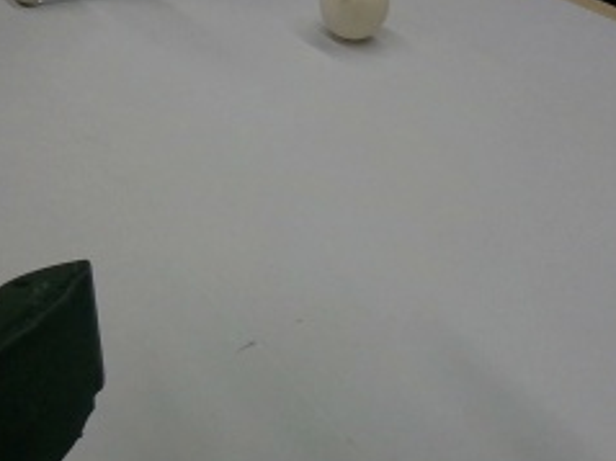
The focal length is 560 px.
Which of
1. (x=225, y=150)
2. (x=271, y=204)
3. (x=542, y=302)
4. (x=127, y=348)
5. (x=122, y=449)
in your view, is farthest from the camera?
(x=225, y=150)

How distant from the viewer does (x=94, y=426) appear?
147 millimetres

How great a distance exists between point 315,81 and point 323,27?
0.067 m

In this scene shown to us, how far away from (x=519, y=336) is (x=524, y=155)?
0.110m

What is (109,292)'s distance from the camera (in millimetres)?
181

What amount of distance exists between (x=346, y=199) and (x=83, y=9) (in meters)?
0.208

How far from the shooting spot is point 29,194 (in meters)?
0.210

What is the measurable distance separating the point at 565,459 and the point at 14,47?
301mm

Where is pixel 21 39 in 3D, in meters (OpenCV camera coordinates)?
(-0.147, -0.098, 0.293)

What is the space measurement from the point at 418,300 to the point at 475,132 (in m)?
0.117

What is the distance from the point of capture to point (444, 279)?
0.653 ft

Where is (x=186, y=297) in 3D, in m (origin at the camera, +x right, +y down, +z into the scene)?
(-0.039, 0.022, 0.182)

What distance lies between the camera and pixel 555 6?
1.339ft

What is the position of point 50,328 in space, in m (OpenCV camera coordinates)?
(-0.033, 0.013, 0.073)

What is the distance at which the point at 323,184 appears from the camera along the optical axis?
23.1 centimetres

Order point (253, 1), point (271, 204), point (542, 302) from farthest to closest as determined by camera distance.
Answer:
1. point (253, 1)
2. point (271, 204)
3. point (542, 302)

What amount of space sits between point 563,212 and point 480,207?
3.6cm

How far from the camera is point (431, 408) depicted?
16.1 centimetres

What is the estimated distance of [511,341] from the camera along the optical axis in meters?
0.181

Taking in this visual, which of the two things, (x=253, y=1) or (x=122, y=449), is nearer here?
(x=122, y=449)

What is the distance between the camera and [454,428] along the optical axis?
15.7 centimetres

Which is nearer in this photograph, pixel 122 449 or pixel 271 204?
pixel 122 449

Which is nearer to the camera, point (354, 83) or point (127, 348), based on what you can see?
point (127, 348)
